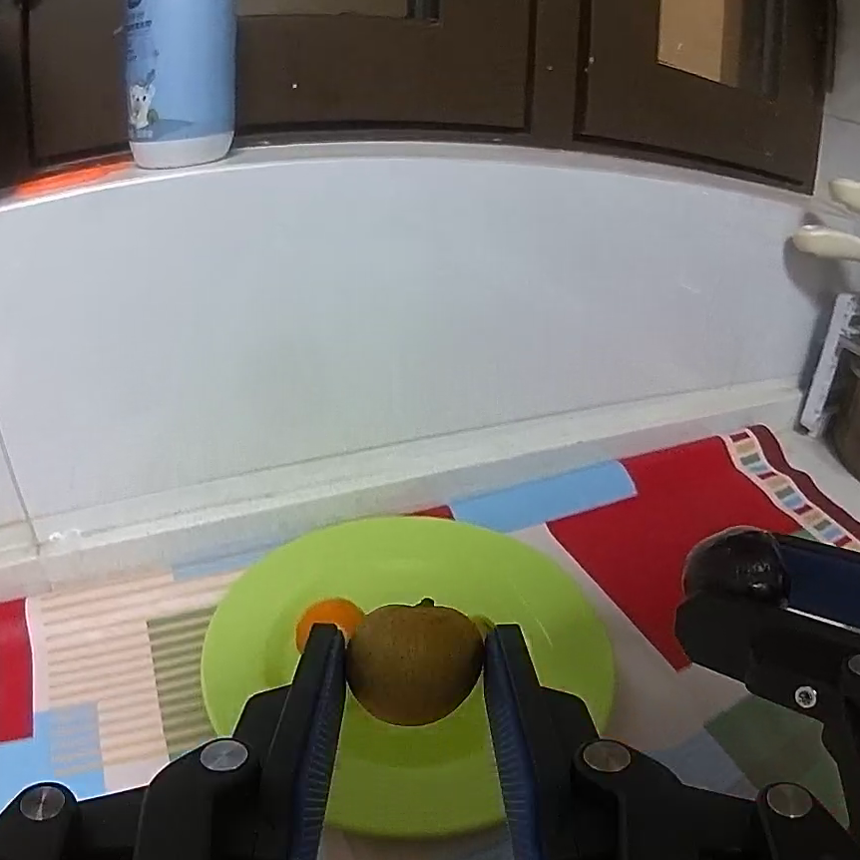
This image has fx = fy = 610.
1. Nearer to camera: the brown kiwi, or the green plate? Reply in plain English.
In the comparison between the brown kiwi and the green plate, the closer to the camera is the brown kiwi.
2. How broad is the brown kiwi? Round it. Reply in plain English.
To fit around the brown kiwi, the fingers should spread 1 in.
